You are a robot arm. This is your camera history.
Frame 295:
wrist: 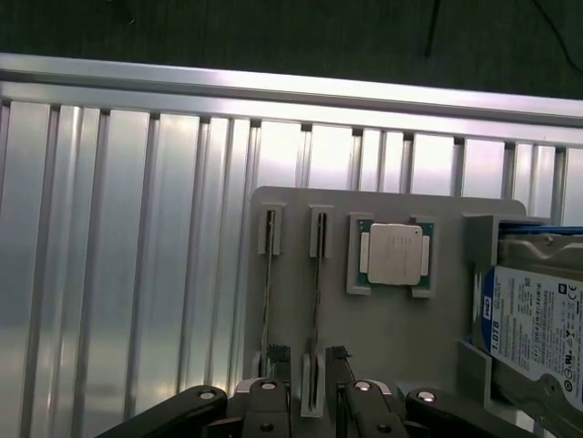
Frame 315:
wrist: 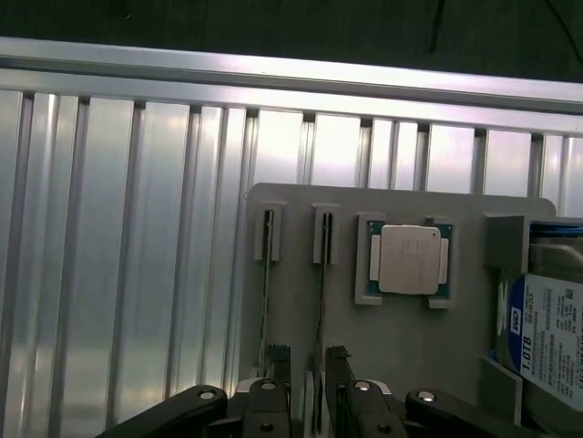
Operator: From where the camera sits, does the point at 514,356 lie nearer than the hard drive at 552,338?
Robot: no
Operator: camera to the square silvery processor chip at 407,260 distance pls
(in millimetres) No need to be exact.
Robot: about 225 mm
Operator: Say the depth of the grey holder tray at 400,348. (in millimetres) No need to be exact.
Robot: about 237 mm
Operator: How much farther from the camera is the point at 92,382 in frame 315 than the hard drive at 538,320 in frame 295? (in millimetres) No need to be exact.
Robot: 56 mm
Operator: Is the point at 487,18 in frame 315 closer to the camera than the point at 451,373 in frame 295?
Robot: no
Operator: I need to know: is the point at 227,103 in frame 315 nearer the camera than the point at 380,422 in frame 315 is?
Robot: no
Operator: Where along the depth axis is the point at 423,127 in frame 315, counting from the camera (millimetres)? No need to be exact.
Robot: about 252 mm
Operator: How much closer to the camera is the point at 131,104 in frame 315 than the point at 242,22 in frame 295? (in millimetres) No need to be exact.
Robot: 891 mm
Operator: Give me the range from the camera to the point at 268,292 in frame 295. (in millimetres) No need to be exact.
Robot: about 266 mm
